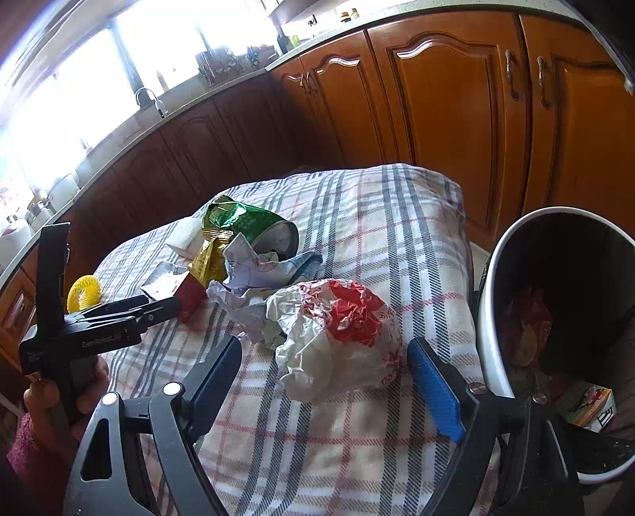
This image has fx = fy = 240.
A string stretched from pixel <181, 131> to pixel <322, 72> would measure 84.7 cm.
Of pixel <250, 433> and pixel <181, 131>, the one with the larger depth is pixel <181, 131>.
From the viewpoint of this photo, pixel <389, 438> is 9.6 cm away.
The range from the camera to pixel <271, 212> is 17.3 cm.
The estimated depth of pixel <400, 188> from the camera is 22.2 cm.
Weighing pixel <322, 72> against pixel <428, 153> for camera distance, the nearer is pixel <428, 153>.
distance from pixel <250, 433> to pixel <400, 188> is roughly 23.9 cm
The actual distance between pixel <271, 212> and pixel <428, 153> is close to 65.8 cm.
